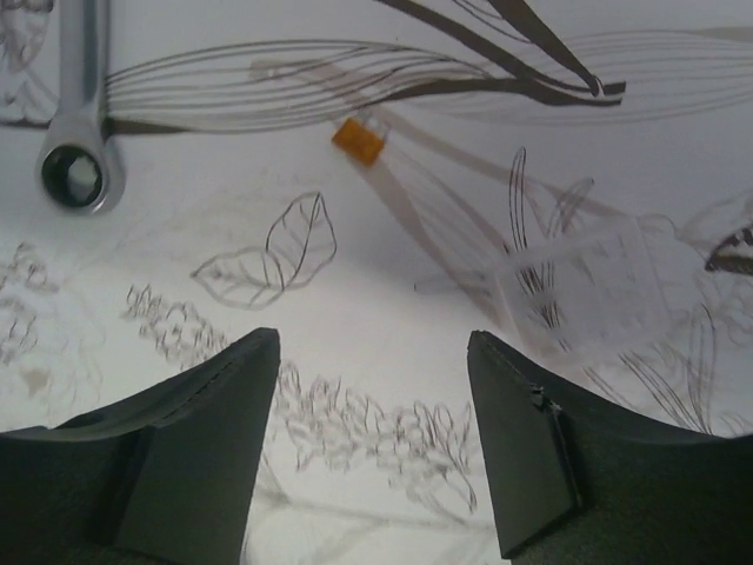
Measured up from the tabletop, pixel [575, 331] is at 0.0 cm.
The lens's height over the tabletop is 19.6 cm.
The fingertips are 5.1 cm off the tabletop.
